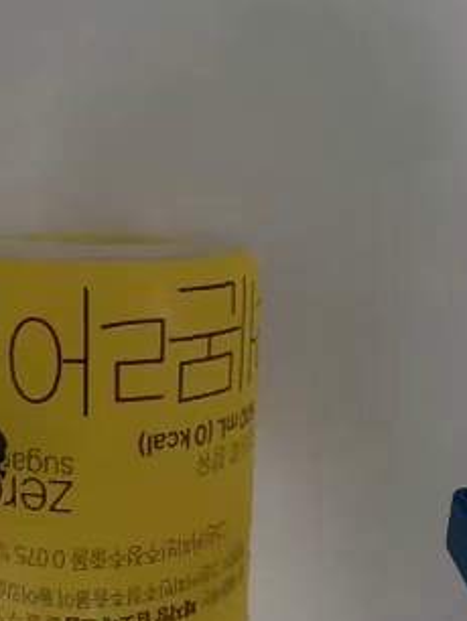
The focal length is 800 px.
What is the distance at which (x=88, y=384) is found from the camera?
0.121 m

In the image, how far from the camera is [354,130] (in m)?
0.178

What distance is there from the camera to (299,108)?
177 millimetres

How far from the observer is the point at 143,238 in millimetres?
180

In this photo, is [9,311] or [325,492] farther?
[325,492]

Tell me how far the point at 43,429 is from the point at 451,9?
0.408 ft

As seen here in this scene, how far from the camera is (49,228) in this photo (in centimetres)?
17.8

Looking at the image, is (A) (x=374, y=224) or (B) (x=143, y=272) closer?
(B) (x=143, y=272)

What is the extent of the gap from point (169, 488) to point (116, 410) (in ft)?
0.054

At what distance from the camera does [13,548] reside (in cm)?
12.6

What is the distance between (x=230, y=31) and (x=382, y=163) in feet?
0.145

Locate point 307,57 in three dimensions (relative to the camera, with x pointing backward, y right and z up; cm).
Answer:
(-17.5, 1.6, 5.5)

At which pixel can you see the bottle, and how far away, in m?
[90, 595], 0.127 m

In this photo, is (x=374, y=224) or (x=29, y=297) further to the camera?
(x=374, y=224)

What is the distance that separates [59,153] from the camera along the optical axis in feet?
0.576

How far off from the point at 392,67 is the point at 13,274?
0.100 m

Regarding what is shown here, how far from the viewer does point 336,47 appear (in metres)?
0.175

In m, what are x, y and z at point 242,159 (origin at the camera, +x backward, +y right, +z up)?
(-0.178, 0.002, 0.034)
